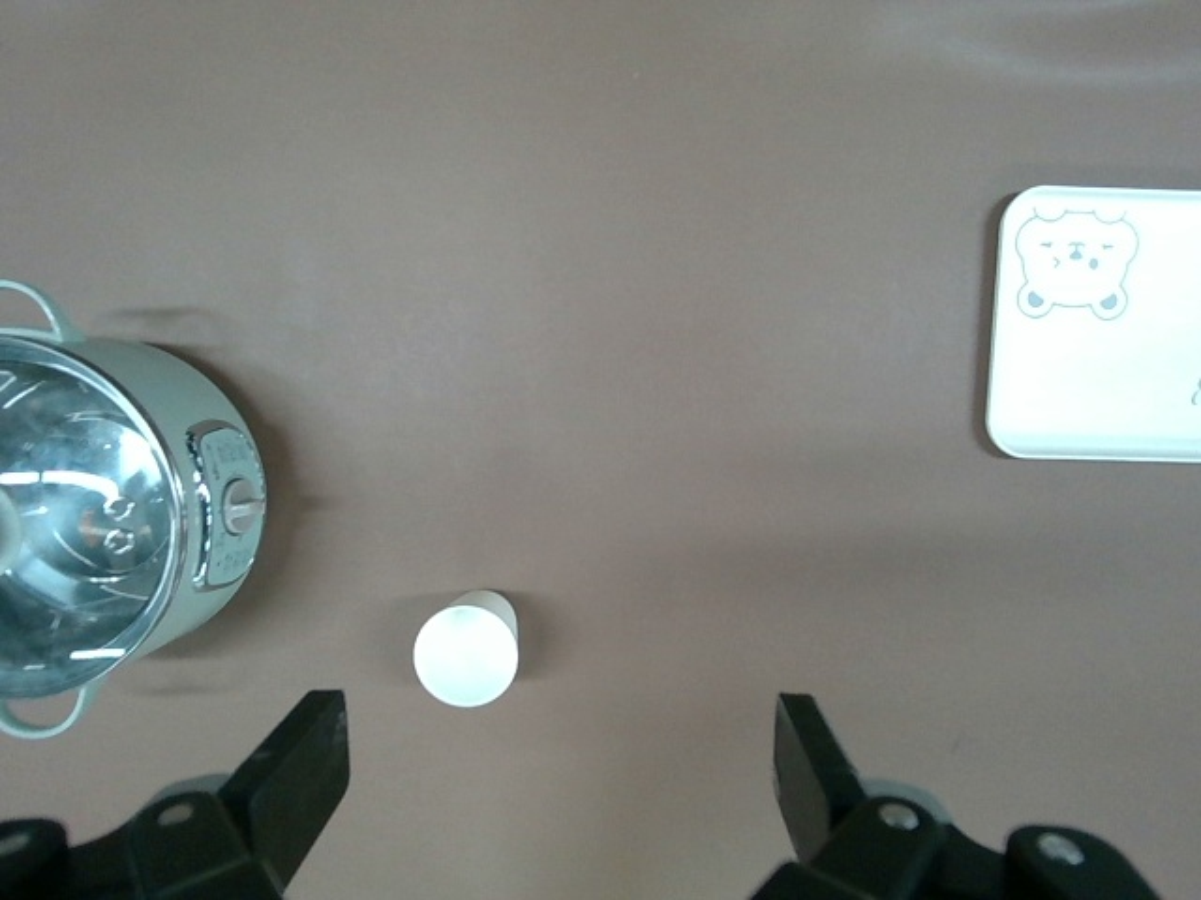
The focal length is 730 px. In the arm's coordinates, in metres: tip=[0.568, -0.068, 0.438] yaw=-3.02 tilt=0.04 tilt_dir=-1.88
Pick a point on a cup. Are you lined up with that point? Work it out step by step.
Cup: pixel (464, 649)
Spot straight below the gripper: (587, 504)
Gap right in the image ≈ -0.090 m
Gap up in the image ≈ -0.094 m
Image right, in the arm's axes = (cos(yaw), sin(yaw)) = (cos(-3.02), sin(-3.02)) = (-0.993, -0.121)
Image up, in the arm's axes = (-sin(yaw), cos(yaw)) = (0.121, -0.993)
Move = gap right × image right + gap up × image up = -0.090 × (-0.993, -0.121) + (-0.094) × (0.121, -0.993) = (0.078, 0.104) m
Target = tip + move = (0.568, -0.068) + (0.078, 0.104) = (0.646, 0.036) m
Distance to move = √(0.078² + 0.104²) = 0.130 m
Lined up (within 0.02 m)? 0.130 ≥ 0.02, so no
